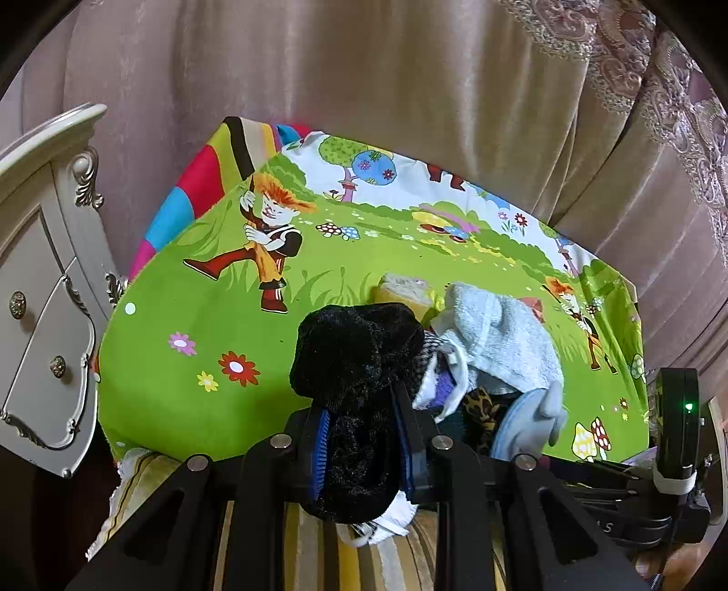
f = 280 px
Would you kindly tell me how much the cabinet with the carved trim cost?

I'm sorry, but the cabinet's price can't be determined from a photo.

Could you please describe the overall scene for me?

A black gripper is working over a bed-like surface covered with a colourful printed sheet and a striped fabric, where a small pile of cloths and other items has gathered. A pale cabinet with ornate trim stands on the left, and heavy draped curtains with lace hang behind.

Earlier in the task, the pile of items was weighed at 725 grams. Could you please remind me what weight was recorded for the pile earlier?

It was 725 grams.

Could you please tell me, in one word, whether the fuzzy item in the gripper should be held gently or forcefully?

Gently.

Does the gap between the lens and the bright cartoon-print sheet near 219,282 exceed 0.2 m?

yes

